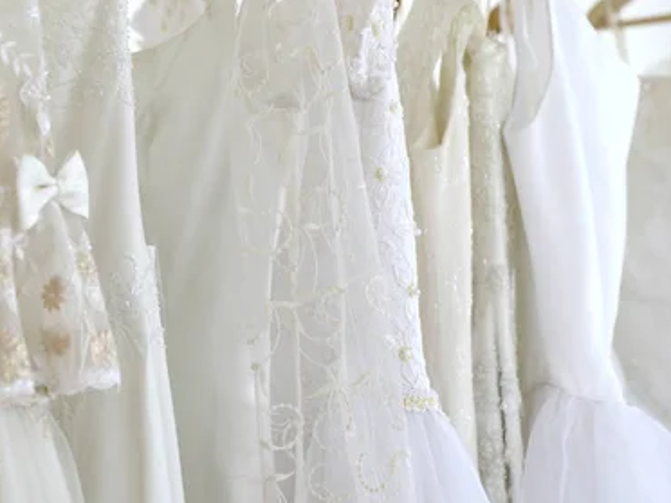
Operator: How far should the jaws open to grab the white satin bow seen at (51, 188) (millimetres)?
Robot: 60mm
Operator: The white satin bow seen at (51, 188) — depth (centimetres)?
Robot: 145.2cm
